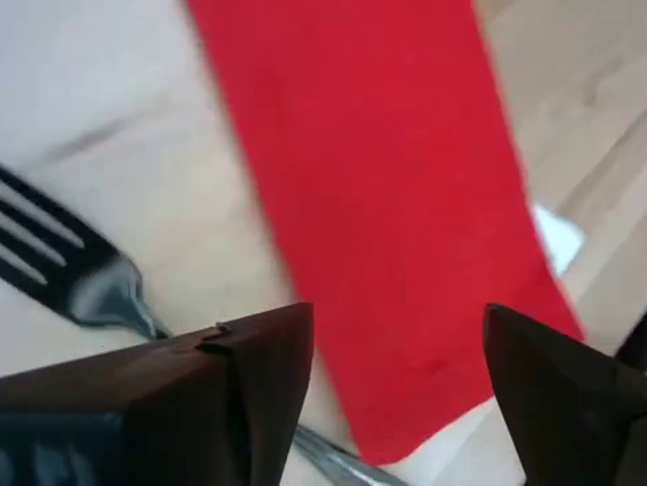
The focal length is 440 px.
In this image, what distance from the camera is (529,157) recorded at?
0.697 feet

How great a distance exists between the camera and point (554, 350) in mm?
75

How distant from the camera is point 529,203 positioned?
0.210 metres

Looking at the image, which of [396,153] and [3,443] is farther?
[396,153]

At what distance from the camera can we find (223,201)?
156 millimetres

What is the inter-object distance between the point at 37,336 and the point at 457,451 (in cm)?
17.3

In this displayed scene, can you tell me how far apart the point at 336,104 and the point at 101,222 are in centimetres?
9.1

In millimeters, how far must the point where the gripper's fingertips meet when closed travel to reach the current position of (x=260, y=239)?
68

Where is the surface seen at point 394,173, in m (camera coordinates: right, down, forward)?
(0.029, -0.028, 0.177)

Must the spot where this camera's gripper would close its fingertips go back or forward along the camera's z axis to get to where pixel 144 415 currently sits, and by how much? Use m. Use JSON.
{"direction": "back", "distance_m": 0.071}

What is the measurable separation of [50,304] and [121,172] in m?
0.046

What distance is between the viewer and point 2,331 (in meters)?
0.130

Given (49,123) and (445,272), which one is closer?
(49,123)

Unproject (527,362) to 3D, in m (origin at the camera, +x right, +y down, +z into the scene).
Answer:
(0.037, 0.022, 0.077)

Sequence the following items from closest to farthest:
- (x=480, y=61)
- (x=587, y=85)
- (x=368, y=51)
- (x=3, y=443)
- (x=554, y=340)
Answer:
(x=3, y=443) → (x=554, y=340) → (x=368, y=51) → (x=480, y=61) → (x=587, y=85)

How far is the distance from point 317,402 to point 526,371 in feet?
0.347

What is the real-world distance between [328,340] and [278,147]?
0.074 meters

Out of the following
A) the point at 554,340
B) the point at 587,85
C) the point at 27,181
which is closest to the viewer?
the point at 554,340

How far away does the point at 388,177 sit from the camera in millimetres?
176

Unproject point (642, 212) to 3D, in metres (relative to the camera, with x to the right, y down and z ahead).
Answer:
(0.191, -0.018, 0.249)

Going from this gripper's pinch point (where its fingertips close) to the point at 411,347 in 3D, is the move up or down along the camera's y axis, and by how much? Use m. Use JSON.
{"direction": "down", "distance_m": 0.023}

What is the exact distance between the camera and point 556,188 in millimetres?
220

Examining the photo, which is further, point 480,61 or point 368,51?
point 480,61

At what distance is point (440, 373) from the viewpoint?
186 mm

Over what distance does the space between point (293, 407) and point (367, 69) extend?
134 mm

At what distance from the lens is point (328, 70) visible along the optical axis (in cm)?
16.5

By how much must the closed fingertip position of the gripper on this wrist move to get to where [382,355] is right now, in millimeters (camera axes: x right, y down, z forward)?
(8, 25, 66)
